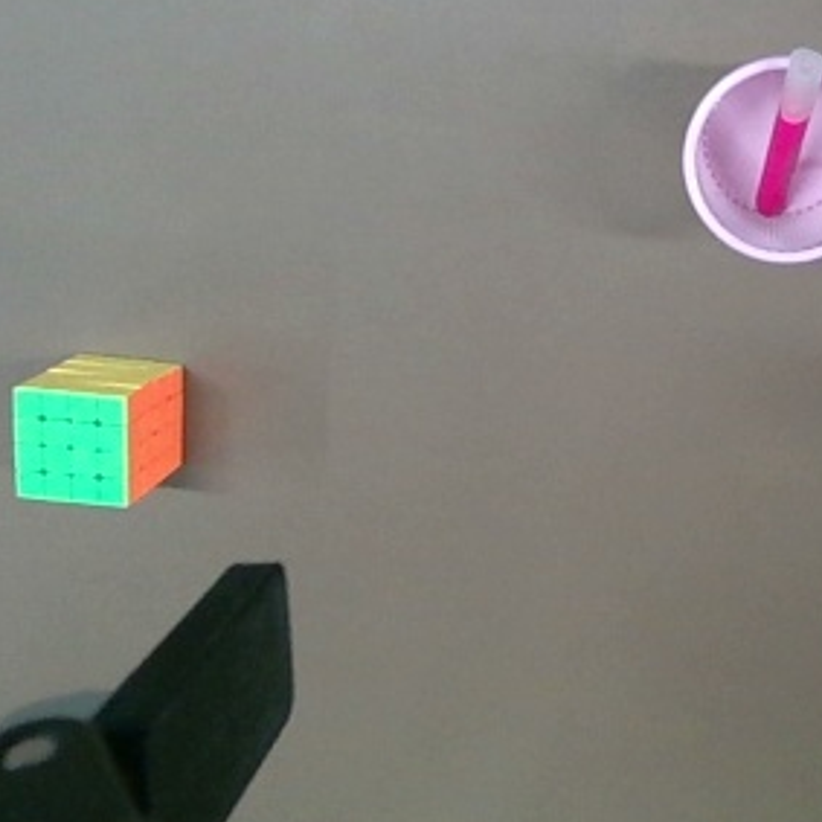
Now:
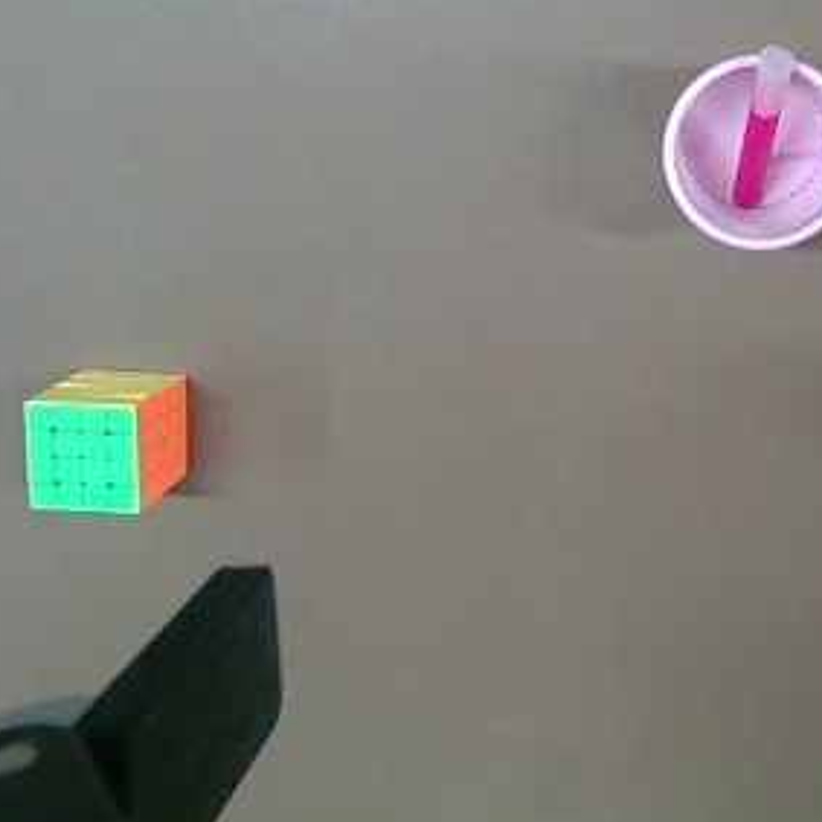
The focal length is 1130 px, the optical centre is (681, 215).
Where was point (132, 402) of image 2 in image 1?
[124, 392]
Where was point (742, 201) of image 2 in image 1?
[765, 208]
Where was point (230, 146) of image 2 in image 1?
[235, 130]
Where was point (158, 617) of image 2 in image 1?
[147, 612]
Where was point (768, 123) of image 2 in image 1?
[795, 129]
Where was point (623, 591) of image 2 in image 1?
[626, 607]
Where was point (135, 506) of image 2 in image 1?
[124, 500]
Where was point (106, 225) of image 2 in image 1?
[104, 207]
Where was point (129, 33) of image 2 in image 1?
[133, 9]
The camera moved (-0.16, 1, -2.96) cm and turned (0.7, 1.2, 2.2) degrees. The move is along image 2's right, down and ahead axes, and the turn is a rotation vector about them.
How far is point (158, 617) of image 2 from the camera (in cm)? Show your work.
In image 1: (147, 612)
Lens distortion: small
Corrected for the turn = (147, 612) rotated by (-0.7, -1.2, -2.2) degrees = (131, 653)
Disparity in y = 653 − 617 = 36 px
Pixels from centre = 653 − 215 = 438 px
Depth = (focal length × move down − pixels from centre × move ahead) / disparity = (1130 × 1 − 438 × (-2.96)) / 36 = (1130 − (-1296.48)) / 36 = 2426.48 / 36 = 67.4 cm
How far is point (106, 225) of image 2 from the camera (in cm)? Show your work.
In image 1: (104, 207)
Lens distortion: small
Corrected for the turn = (104, 207) rotated by (-0.7, -1.2, -2.2) degrees = (74, 244)
Disparity in x = 74 − 106 = -32 px
Pixels from centre = 74 − 681 = -607 px
Depth = (focal length × move right − pixels from centre × move ahead) / disparity = (1130 × (-0.16) − (-607) × (-2.96)) / (-32) = (-180.8 − 1796.72) / (-32) = -1977.52 / (-32) = 61.8 cm
